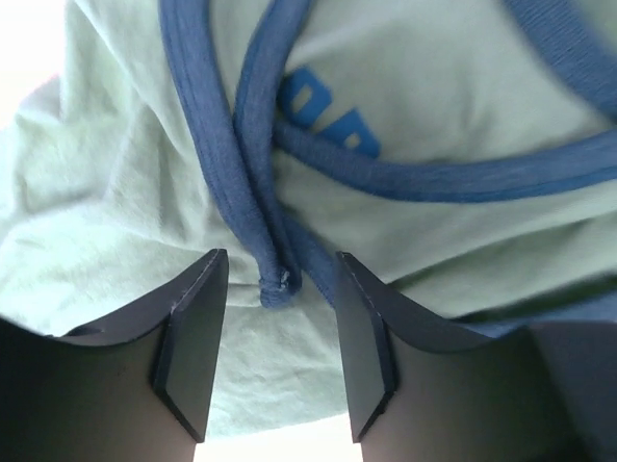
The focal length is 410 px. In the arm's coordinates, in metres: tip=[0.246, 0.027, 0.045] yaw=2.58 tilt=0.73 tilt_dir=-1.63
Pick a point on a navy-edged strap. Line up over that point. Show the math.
Navy-edged strap: at (562, 35)
Where the gripper would land: (299, 244)
Gap right in the picture ~ 0.083 m
Gap up in the picture ~ 0.076 m
Picture right, in the arm's axes = (cos(yaw), sin(yaw)) = (cos(2.58), sin(2.58)) = (-0.846, 0.533)
Picture up, in the arm's axes = (-sin(yaw), cos(yaw)) = (-0.533, -0.846)
Move = gap right * picture right + gap up * picture up = 0.083 * (-0.846, 0.533) + 0.076 * (-0.533, -0.846) = (-0.111, -0.020) m
Target = tip + move = (0.246, 0.027) + (-0.111, -0.020) = (0.135, 0.007) m
Distance to move = sqrt((-0.111)**2 + (-0.020)**2) = 0.113 m
Lined up to begin with (within 0.02 m)? 0.113 >= 0.02, so no
